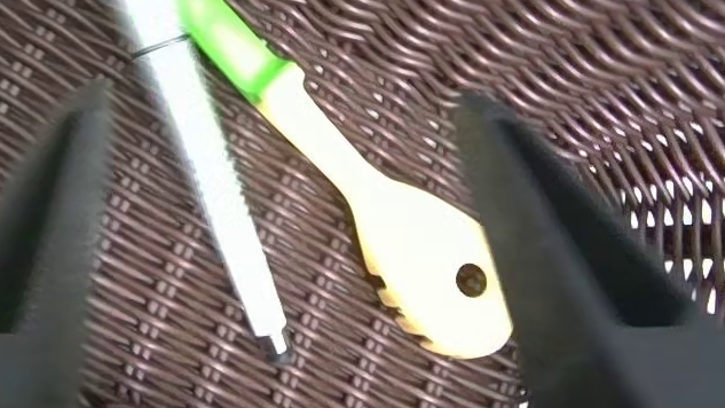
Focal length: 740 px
From the camera's viewpoint, the farther of the white pen at 180,91 and the point at 481,45 is the point at 481,45.
